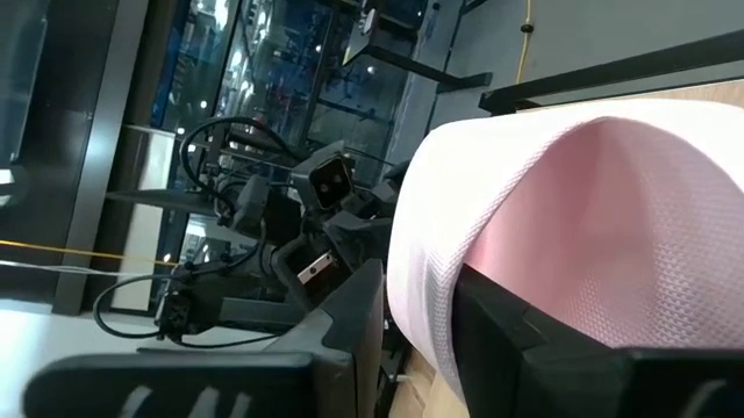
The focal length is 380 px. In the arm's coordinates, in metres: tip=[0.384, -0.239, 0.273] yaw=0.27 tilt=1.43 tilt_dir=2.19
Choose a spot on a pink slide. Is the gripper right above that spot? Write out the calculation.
Pink slide: at (577, 197)
Spot straight below the gripper: (415, 274)
Error right in the picture ≈ 0.024 m
Error up in the picture ≈ 0.032 m
Picture right, in the arm's axes = (cos(yaw), sin(yaw)) = (cos(0.27), sin(0.27)) = (0.964, 0.267)
Picture up, in the arm's axes = (-sin(yaw), cos(yaw)) = (-0.267, 0.964)
Move = error right × picture right + error up × picture up = 0.024 × (0.964, 0.267) + 0.032 × (-0.267, 0.964) = (0.015, 0.037) m
Goal = tip + move = (0.384, -0.239) + (0.015, 0.037) = (0.399, -0.202) m
Distance to move = √(0.015² + 0.037²) = 0.040 m
Lined up (within 0.02 m)? 0.040 ≥ 0.02, so no
